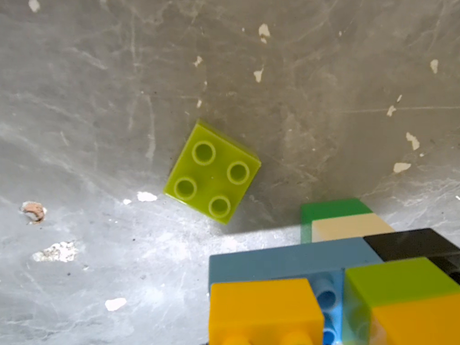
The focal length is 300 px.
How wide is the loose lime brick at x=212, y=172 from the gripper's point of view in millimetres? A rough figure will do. About 32 mm
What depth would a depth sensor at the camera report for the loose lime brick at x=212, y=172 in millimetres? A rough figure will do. About 129 mm
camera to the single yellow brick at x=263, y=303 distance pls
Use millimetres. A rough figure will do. About 89 mm
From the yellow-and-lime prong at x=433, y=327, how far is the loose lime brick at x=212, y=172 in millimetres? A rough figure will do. About 92 mm
